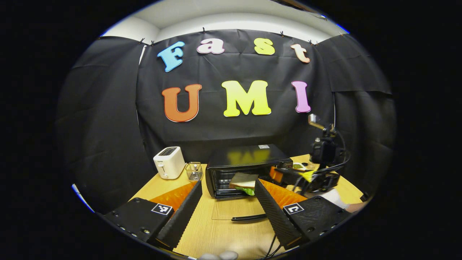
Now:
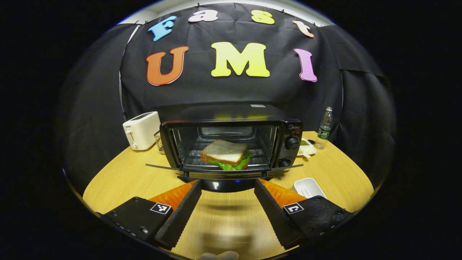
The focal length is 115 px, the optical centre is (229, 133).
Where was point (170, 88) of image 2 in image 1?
[188, 125]
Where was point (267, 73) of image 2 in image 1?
[269, 111]
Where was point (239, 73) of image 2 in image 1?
[246, 112]
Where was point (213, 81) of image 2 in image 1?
[224, 119]
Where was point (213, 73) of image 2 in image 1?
[225, 114]
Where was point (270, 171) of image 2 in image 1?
hidden
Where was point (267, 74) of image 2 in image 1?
[269, 112]
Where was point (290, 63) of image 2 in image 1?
[288, 97]
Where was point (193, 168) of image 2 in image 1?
[224, 192]
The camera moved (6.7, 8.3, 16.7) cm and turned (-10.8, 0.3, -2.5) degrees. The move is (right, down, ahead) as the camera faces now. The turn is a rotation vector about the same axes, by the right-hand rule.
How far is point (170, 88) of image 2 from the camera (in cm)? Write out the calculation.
Same point in image 1: (188, 125)
Lens distortion: too large to triangulate
Estimated depth ~ 55.1 cm
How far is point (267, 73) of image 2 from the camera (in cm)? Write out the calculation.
Same point in image 1: (269, 111)
Lens distortion: too large to triangulate
Estimated depth ~ 54.6 cm
